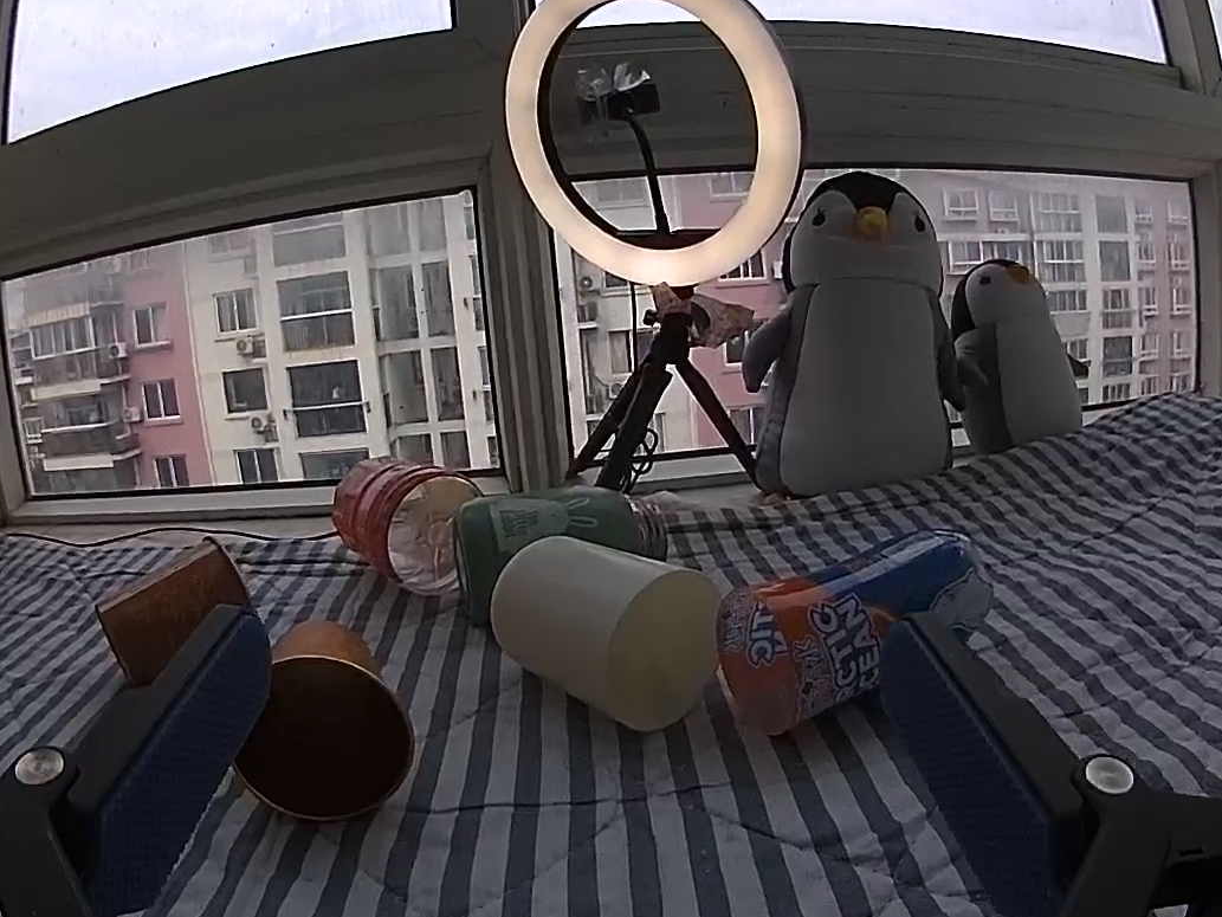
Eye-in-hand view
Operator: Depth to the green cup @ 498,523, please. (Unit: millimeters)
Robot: 419 millimeters
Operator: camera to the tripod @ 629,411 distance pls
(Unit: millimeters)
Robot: 598 millimeters
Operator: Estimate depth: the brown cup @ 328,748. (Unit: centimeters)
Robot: 28.0 centimeters
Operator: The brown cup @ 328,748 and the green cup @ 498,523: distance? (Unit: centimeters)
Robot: 17.3 centimeters
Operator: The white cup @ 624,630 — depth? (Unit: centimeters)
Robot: 28.7 centimeters
